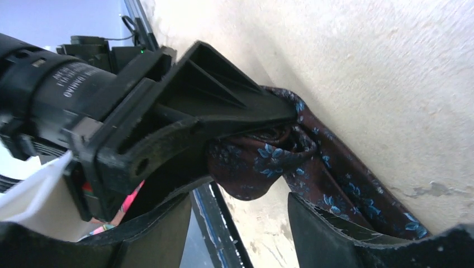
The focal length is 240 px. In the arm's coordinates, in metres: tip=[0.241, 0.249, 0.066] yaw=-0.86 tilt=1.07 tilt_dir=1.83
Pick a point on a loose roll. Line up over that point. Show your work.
Loose roll: at (262, 159)
Where the gripper would land: (256, 190)
Offset right in the image ≈ 0.005 m
Offset up in the image ≈ 0.022 m
Image right, in the arm's axes = (cos(yaw), sin(yaw)) = (cos(-0.86), sin(-0.86)) = (0.652, -0.758)
Image up, in the arm's axes = (-sin(yaw), cos(yaw)) = (0.758, 0.652)
Move = offset right * image right + offset up * image up = 0.005 * (0.652, -0.758) + 0.022 * (0.758, 0.652) = (0.020, 0.011) m
New position = tip + move = (0.241, 0.249) + (0.020, 0.011) = (0.261, 0.260) m
Length of the move = sqrt(0.020^2 + 0.011^2) = 0.023 m
Lined up before moving (within 0.02 m)? 0.023 >= 0.02, so no
